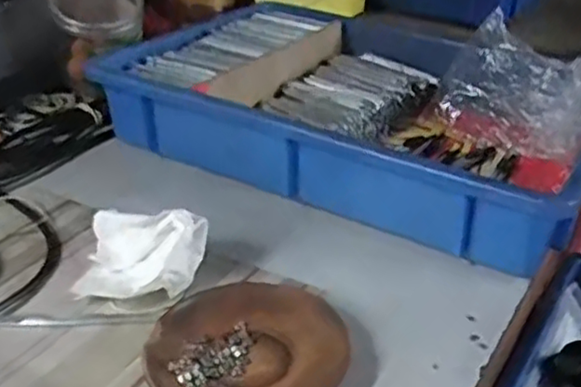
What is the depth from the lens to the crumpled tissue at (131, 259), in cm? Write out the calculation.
Opposite edges: (71, 292), (206, 219)
Physical span parallel to the image plane ≈ 10.3 cm
Apparent span = √((206 − 71)² + (292 − 219)²) = 153 px
Focal length ≈ 680 px
Depth = focal length × physical span ÷ apparent span = 680 × 10.3 ÷ 153 = 45.8 cm
